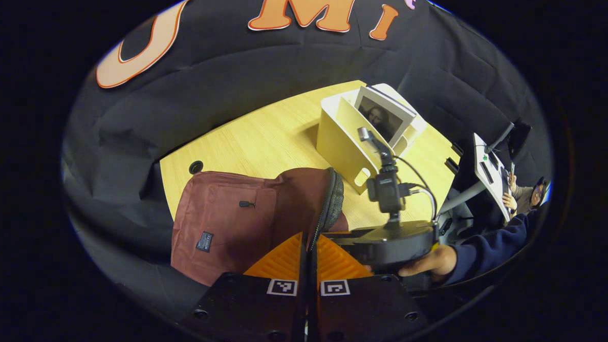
Query: Work out how far pixel <209, 89> is from the camera's viewpoint.
Result: around 37.5 centimeters
Query: Need the camera-distance difference: pixel <422, 78> minus pixel <363, 107>.
Result: around 21.6 centimeters
Query: Can you tell if pixel <402, 121> is closer to the camera than pixel <432, 178>?
Result: yes
Query: What's the camera depth reading for pixel <407, 174>?
Result: around 51.1 centimeters
